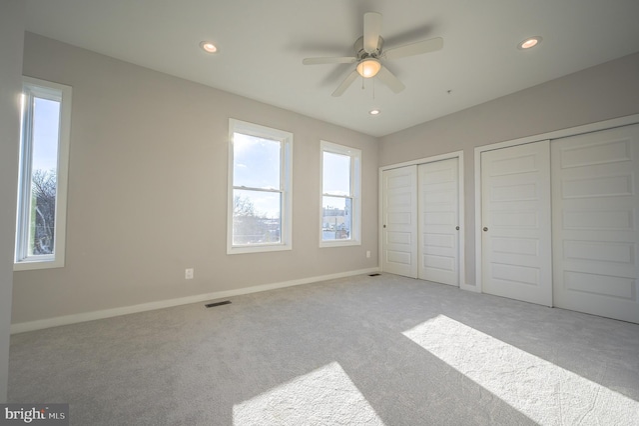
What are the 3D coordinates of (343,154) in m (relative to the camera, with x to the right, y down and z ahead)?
(0.47, -1.13, 4.87)

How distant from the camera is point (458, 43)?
97.4 inches

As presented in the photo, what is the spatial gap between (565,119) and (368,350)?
3.57m

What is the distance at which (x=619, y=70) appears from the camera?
2691mm

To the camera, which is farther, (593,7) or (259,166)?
(259,166)

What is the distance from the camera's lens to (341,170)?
4867 mm

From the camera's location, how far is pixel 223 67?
290 cm

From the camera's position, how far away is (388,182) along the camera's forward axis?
5.12m

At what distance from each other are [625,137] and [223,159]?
4.65 m

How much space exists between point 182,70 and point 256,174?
1527mm

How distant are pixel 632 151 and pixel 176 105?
513 centimetres

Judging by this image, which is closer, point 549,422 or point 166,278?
point 549,422

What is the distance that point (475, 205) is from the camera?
12.5 feet

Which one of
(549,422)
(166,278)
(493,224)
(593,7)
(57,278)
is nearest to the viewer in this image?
(549,422)

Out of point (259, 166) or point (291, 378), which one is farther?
point (259, 166)

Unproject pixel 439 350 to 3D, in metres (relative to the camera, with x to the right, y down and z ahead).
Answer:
(0.97, 1.11, 2.03)

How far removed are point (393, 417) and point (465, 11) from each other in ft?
9.82

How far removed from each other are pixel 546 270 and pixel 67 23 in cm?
576

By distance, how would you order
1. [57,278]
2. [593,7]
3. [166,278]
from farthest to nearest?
[166,278] > [57,278] > [593,7]

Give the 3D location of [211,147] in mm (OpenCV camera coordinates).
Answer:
(-1430, -863, 3318)

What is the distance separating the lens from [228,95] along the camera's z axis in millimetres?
3465

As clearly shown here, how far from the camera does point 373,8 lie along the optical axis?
82.0 inches

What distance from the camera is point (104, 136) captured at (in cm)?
267
